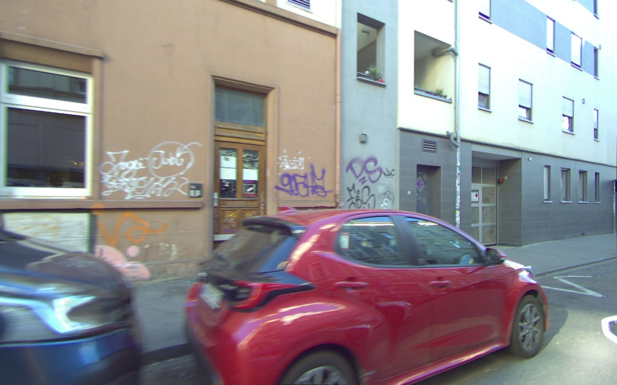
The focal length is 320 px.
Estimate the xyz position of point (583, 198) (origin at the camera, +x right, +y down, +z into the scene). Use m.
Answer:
(12.42, 0.16, 14.41)

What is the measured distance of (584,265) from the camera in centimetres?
807

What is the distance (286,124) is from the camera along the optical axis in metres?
6.56

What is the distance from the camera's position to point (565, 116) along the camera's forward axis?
548 inches

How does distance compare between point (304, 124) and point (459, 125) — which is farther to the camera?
point (459, 125)

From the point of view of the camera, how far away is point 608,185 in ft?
52.6

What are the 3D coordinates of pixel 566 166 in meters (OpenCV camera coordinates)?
(10.96, -1.18, 13.58)

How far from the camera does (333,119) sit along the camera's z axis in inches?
283

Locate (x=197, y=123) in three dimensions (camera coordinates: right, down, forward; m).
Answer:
(-2.04, -1.24, 5.68)

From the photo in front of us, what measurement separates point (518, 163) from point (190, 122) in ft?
37.3

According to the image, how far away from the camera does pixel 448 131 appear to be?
9168 millimetres

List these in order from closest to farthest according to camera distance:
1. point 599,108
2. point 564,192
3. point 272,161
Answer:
point 272,161 < point 564,192 < point 599,108

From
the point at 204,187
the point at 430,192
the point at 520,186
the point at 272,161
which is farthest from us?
the point at 520,186

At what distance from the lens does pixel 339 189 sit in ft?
24.3

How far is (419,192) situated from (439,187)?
0.60 metres

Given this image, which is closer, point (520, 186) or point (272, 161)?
point (272, 161)

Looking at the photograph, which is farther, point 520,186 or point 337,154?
point 520,186

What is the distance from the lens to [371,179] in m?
7.92

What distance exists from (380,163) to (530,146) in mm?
7695

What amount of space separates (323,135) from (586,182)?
48.1ft

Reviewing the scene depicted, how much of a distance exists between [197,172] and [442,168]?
686 cm

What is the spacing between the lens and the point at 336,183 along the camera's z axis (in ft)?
23.6

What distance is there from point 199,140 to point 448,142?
7083 mm
